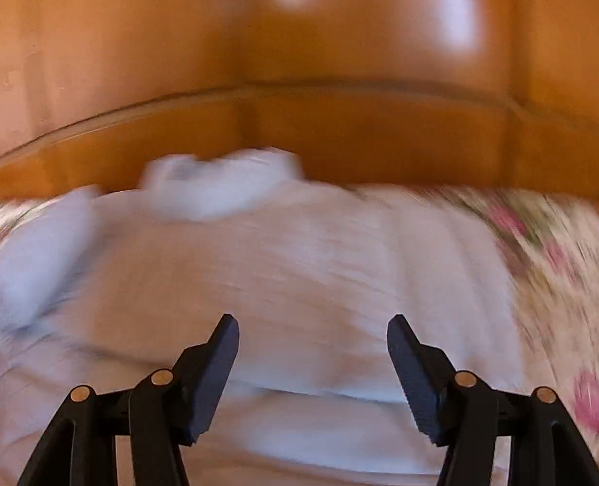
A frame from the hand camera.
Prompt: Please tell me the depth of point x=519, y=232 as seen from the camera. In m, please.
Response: 0.311 m

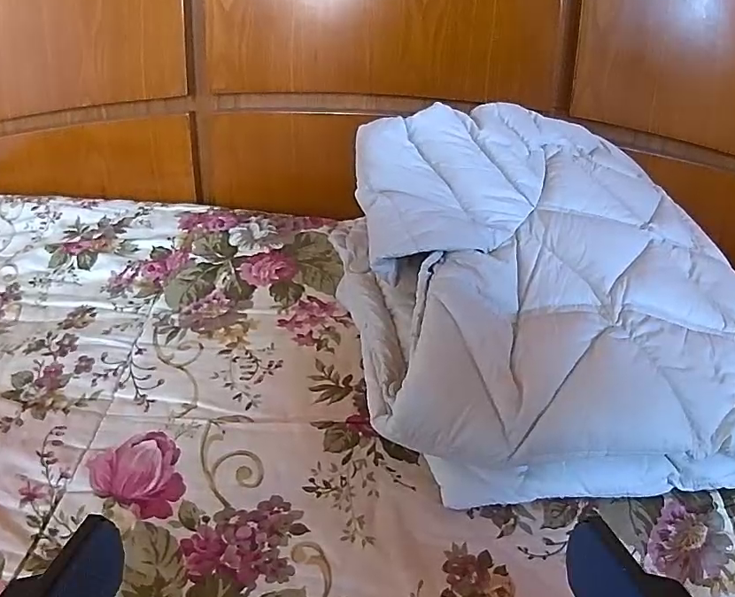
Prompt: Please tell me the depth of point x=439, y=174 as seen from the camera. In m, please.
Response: 0.343 m

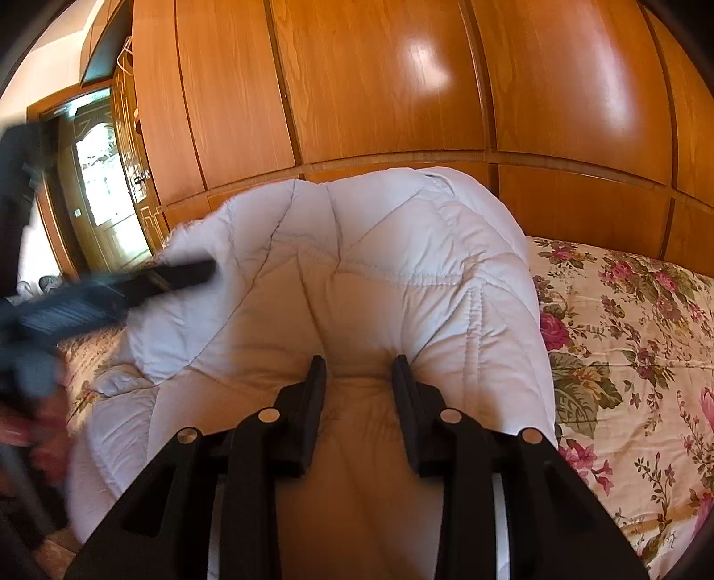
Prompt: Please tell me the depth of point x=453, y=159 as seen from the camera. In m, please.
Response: 0.416 m

